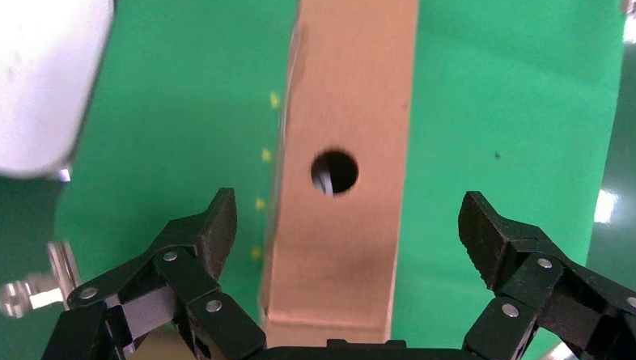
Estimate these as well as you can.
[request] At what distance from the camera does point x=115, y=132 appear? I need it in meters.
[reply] 0.374 m
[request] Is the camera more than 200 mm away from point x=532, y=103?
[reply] Yes
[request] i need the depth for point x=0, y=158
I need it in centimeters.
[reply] 37.1 cm
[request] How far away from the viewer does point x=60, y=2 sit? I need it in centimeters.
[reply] 37.7 cm
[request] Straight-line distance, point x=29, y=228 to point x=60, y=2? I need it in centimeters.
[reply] 23.8 cm
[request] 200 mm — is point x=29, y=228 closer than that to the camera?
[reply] No
